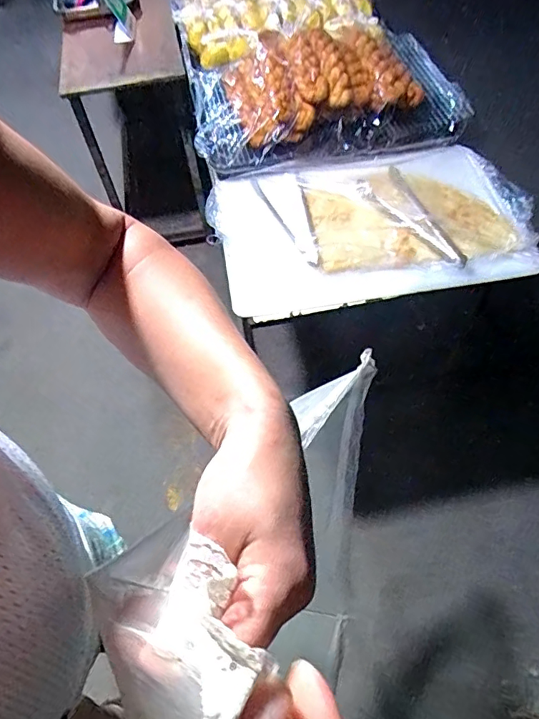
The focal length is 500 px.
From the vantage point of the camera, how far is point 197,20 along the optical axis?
4.446ft

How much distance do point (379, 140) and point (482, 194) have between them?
0.872ft

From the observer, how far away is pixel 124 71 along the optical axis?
1.410 metres

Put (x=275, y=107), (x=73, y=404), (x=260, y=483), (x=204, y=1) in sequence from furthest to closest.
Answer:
(x=73, y=404) → (x=204, y=1) → (x=275, y=107) → (x=260, y=483)

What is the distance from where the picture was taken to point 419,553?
1443 millimetres

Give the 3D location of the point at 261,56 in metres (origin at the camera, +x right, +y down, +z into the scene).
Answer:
(-0.018, -0.681, 1.113)

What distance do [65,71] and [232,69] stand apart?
21.35 inches

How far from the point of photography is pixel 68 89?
4.635 feet

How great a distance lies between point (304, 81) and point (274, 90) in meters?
0.073

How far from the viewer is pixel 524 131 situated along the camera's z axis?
1.140 m

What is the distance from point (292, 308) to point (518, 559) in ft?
3.420

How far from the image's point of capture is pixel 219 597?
222mm

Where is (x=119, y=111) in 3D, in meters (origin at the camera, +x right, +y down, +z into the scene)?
(-0.716, -1.188, 2.372)

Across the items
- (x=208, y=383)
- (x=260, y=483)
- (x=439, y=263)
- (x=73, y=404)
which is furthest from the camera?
(x=73, y=404)

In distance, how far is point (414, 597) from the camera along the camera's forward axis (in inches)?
54.54

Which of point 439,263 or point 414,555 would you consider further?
point 414,555

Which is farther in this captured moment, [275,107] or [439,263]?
[275,107]

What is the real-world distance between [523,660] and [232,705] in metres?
1.403

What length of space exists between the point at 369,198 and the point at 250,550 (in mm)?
920

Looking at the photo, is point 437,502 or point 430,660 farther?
point 437,502

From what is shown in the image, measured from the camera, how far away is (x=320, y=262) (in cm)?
93.5

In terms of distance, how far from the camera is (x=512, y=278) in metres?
0.990

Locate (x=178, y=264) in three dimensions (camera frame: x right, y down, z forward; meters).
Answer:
(-0.073, -0.076, 0.400)
